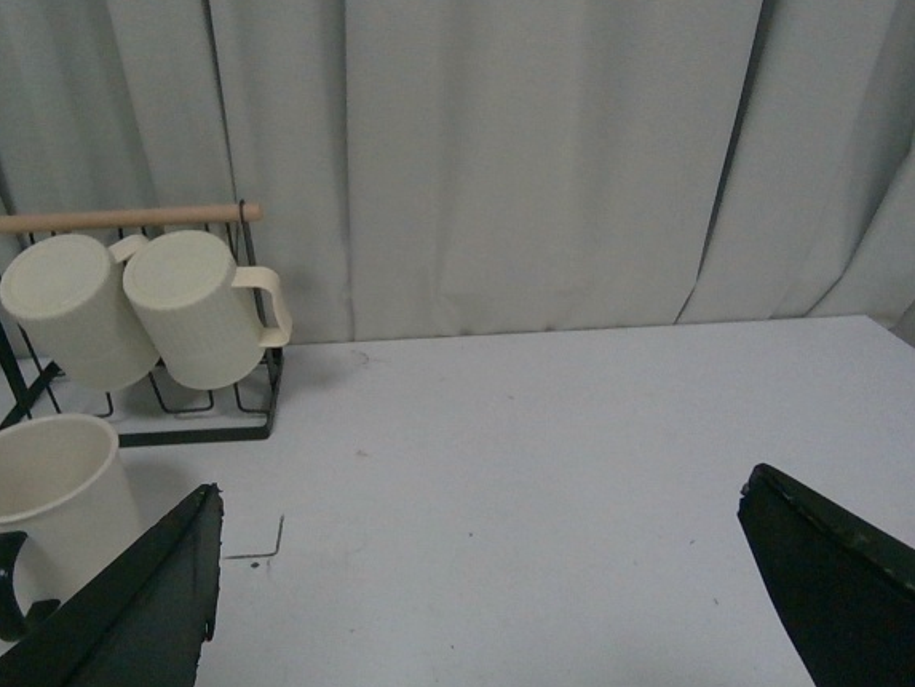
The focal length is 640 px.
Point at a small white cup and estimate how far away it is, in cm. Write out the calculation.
Location: (61, 288)
Edges: (70, 233), (85, 384)
Size in the image = √((85 - 70)² + (384 - 233)²) = 152 px
Actual size ≈ 10.7 cm
Depth = focal length · actual size / size in the image = 640 · 10.7 / 152 = 45.1 cm
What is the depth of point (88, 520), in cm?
33.9
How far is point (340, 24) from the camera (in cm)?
46.7
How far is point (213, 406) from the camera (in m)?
0.549
